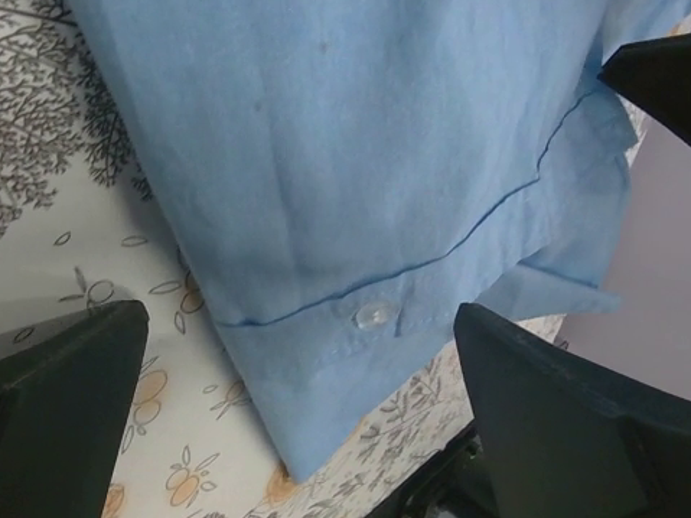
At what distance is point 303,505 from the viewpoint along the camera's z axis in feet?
0.985

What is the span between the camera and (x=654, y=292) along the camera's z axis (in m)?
0.672

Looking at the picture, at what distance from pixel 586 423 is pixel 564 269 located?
0.613 feet

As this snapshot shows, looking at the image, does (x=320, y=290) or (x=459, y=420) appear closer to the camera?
(x=320, y=290)

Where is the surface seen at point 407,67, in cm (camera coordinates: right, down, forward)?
(1.4, -4.4, 12.9)

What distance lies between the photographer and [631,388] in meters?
0.092

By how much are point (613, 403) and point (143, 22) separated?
0.098 m

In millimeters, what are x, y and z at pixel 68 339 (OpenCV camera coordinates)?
(-55, 16, 108)

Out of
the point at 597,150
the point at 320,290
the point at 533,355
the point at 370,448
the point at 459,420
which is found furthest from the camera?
the point at 459,420

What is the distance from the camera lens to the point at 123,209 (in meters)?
0.132

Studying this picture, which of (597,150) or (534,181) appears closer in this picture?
(534,181)

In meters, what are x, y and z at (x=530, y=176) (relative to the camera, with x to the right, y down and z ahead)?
(0.060, -0.027, 0.189)

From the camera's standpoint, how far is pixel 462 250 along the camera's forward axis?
6.80 inches

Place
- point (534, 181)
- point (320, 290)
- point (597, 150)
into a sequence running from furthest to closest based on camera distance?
point (597, 150) → point (534, 181) → point (320, 290)

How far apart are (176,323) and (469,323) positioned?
0.273ft

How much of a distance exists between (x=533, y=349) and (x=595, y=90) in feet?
0.481

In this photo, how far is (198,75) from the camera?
10.7 centimetres

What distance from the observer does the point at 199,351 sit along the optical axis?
177 mm

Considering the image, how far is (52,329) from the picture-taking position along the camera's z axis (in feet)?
0.427

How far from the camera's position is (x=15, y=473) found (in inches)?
3.19

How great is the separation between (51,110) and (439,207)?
0.100 meters

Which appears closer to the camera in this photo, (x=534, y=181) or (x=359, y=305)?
(x=359, y=305)
